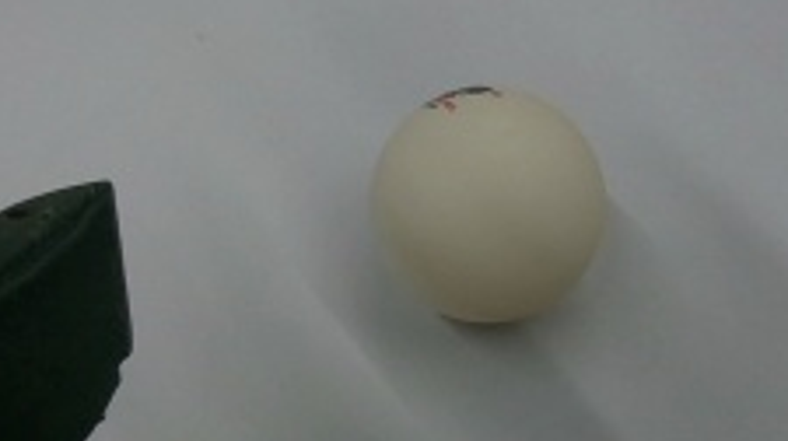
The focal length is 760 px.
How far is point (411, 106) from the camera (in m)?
0.160
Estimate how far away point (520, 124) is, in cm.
11.7
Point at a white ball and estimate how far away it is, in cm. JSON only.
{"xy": [485, 190], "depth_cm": 11.4}
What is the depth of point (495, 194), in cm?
11.3
